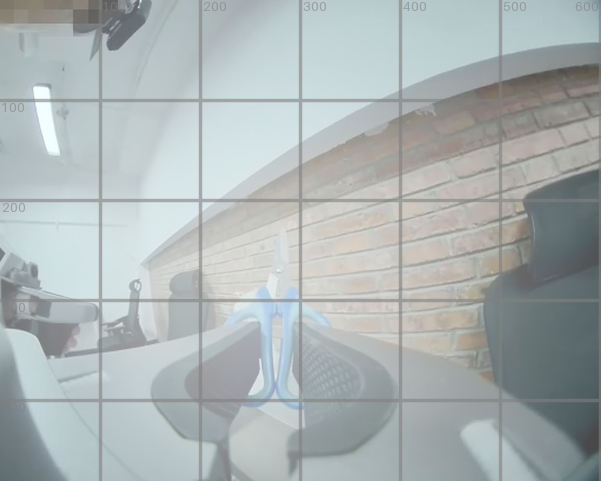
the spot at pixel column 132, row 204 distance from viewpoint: 2.405m
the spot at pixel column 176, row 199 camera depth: 1.022m
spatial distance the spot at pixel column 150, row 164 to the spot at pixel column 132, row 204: 1.221m
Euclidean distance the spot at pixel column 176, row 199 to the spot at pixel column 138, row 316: 1.625m
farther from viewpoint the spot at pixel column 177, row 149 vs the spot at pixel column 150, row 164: The spot at pixel column 150, row 164
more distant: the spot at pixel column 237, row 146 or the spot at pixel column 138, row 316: The spot at pixel column 138, row 316
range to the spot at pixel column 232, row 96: 0.656m
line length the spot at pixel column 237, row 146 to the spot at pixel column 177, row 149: 0.920m
